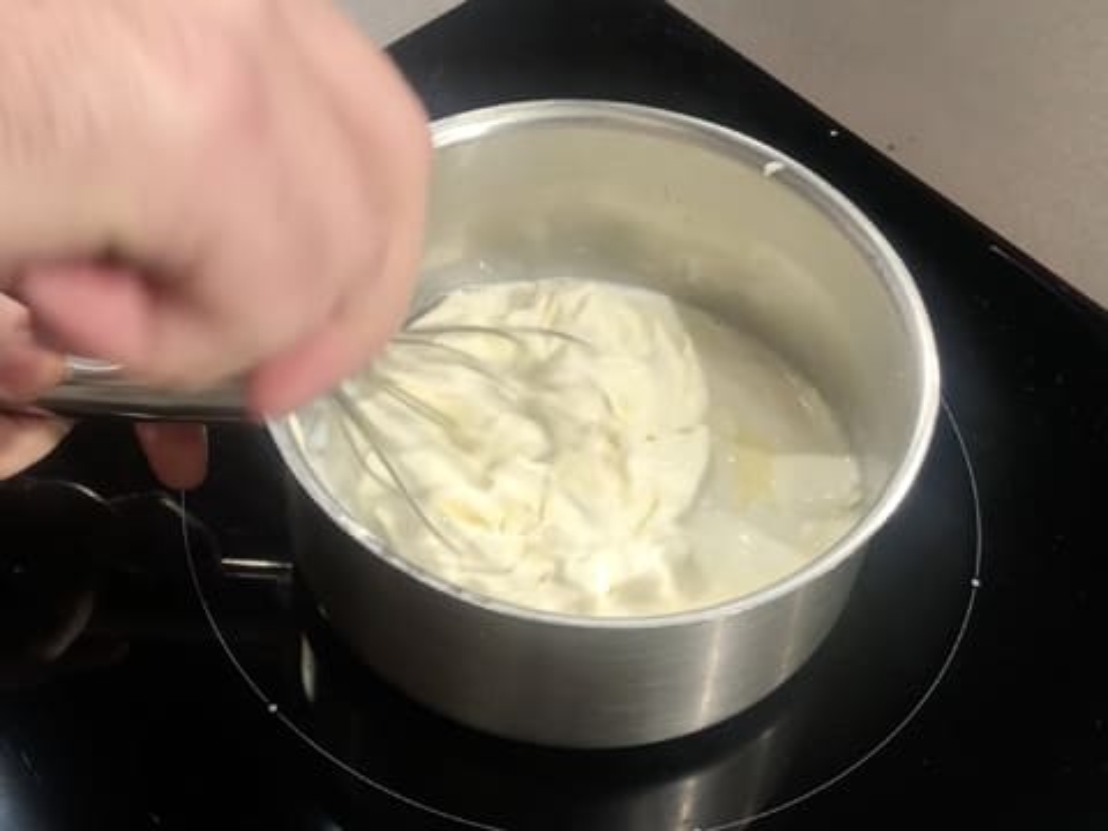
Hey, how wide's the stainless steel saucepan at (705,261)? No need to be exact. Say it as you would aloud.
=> Seven inches.
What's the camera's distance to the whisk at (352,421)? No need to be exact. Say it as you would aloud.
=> Twenty-seven inches.
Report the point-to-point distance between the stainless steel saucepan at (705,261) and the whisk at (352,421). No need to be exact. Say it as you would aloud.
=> Six inches.
